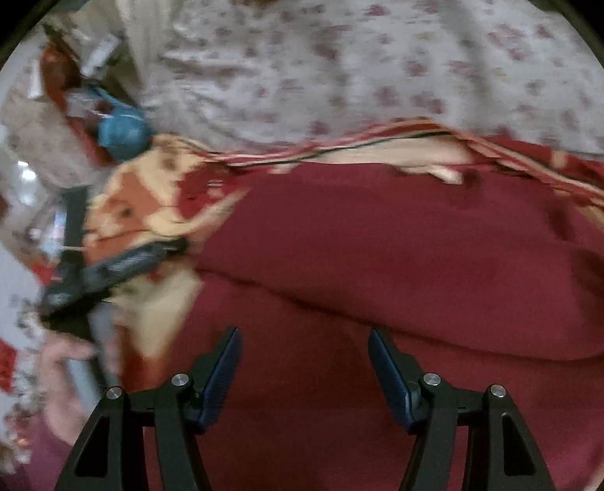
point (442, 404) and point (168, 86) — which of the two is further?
point (168, 86)

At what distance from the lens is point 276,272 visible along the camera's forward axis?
7.29 inches

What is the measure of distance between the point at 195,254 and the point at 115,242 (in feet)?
0.900

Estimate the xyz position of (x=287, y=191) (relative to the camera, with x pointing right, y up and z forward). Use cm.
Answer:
(-1.6, 5.8, 25.5)

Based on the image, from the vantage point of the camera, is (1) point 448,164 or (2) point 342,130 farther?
(2) point 342,130

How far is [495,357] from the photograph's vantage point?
90 millimetres

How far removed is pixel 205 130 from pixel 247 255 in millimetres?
400

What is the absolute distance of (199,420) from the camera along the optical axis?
0.053 m

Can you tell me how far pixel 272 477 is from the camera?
90 mm

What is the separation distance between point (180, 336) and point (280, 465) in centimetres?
13.5

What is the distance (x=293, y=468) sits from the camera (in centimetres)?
9.1

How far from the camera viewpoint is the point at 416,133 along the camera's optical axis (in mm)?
255

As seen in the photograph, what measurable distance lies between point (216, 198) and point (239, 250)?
0.755ft

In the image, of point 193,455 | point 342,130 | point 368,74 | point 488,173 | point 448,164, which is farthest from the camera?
point 342,130

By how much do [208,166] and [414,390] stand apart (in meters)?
0.471

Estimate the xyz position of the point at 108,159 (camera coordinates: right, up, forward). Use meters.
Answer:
(-0.773, 0.372, 0.700)

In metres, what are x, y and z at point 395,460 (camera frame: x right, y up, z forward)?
(0.047, -0.104, 0.077)

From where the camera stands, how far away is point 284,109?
13.82 inches

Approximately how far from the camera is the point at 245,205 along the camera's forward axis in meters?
0.256

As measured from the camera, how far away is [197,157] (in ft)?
1.502

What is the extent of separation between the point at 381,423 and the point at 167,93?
778 millimetres

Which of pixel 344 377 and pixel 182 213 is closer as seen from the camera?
pixel 344 377

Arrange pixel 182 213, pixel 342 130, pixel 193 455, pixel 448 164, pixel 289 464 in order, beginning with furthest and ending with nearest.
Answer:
pixel 182 213 > pixel 342 130 > pixel 448 164 > pixel 289 464 > pixel 193 455
